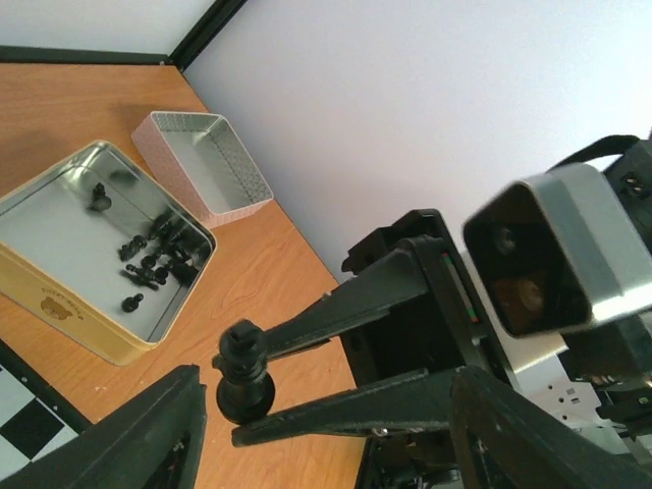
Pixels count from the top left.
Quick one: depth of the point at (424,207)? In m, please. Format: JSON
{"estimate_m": 0.773}
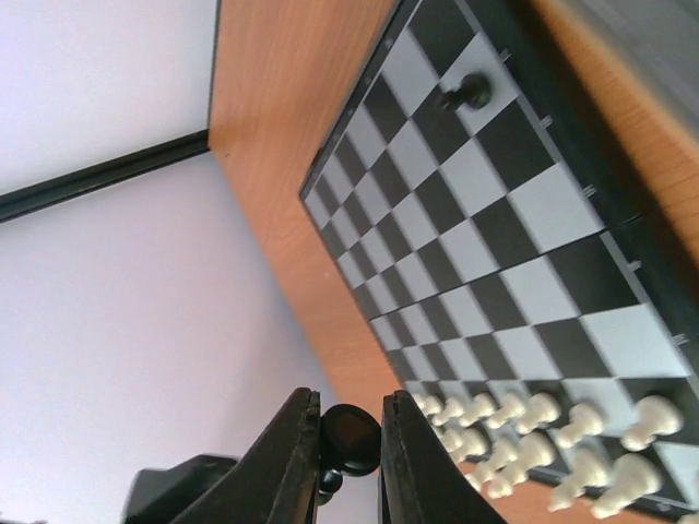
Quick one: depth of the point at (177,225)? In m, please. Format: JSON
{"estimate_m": 0.717}
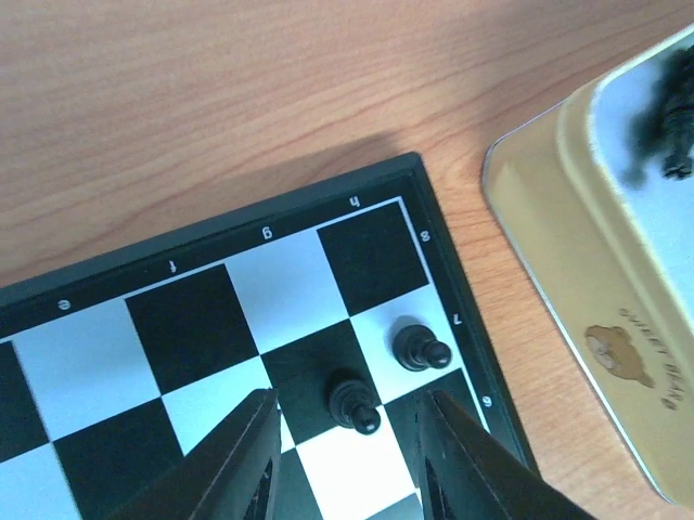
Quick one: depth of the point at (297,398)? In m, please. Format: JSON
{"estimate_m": 0.137}
